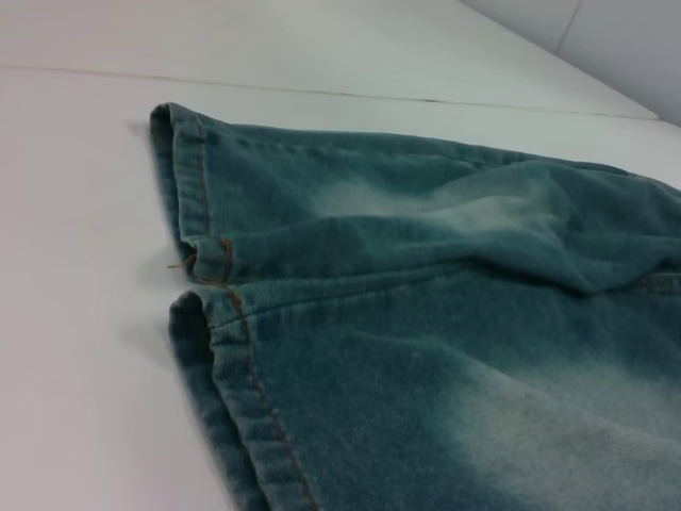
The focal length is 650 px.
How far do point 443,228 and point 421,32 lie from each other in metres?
0.623

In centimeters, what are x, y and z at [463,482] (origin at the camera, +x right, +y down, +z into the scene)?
(4.9, 8.4, 24.6)

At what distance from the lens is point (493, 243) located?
365mm

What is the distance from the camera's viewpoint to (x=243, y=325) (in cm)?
27.2

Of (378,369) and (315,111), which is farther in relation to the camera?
(315,111)

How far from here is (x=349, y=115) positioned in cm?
55.3

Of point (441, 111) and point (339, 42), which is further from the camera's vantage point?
point (339, 42)

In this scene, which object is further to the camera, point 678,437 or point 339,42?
point 339,42

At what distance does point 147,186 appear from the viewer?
0.361 m

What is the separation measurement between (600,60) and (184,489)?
1.039 m

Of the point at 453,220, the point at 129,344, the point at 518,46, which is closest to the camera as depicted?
the point at 129,344

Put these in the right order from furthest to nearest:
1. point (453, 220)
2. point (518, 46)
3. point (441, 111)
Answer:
1. point (518, 46)
2. point (441, 111)
3. point (453, 220)

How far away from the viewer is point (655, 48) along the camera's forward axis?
38.65 inches

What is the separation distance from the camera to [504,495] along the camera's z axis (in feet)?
0.811

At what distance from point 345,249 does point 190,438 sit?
12.9 centimetres

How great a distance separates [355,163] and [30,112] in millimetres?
208

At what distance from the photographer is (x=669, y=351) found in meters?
0.377

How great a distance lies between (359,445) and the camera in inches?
9.67

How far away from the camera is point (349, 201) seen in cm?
41.1

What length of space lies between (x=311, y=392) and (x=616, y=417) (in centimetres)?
15.6

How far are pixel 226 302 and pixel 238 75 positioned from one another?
33.2cm

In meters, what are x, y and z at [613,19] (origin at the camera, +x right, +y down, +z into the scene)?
(0.438, -0.375, 1.026)

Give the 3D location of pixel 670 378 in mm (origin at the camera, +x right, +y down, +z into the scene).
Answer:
(183, 65, 355)
